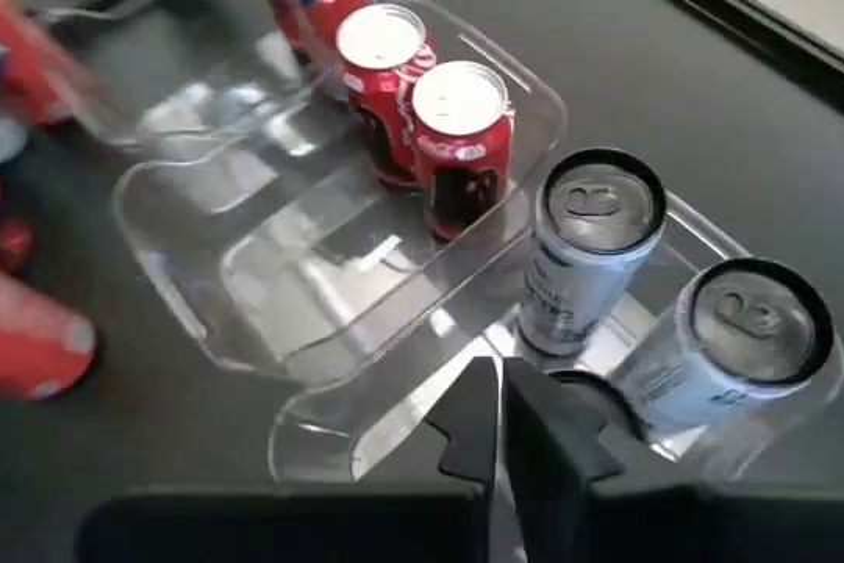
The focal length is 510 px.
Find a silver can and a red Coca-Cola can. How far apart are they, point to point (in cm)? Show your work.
Silver can: at (602, 200), depth ≈ 22.1 cm
Red Coca-Cola can: at (464, 132), depth ≈ 26.5 cm
Difference in the image plane ≈ 7.3 cm
Depth difference = 26.5 − 22.1 = 4.4 cm
Total distance = √(difference in the image plane² + depth difference²) = √(7.3² + 4.4²) = 8.5 cm
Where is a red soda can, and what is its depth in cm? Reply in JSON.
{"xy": [19, 337], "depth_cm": 31.3}
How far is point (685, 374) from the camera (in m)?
0.206
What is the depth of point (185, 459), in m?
0.347
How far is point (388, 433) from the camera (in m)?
0.344
